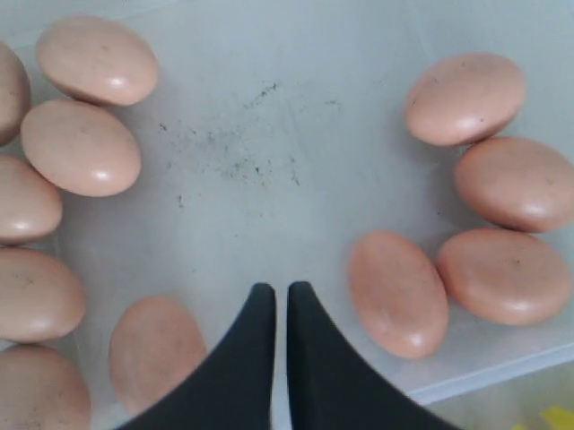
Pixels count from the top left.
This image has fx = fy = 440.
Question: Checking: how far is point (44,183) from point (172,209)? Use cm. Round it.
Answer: 6 centimeters.

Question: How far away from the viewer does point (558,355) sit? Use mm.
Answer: 175 millimeters.

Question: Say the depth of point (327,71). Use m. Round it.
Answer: 0.25 meters.

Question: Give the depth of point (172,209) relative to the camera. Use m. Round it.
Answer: 0.24 meters.

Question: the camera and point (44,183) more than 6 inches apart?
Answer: Yep.

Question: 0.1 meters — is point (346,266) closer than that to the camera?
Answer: Nope.

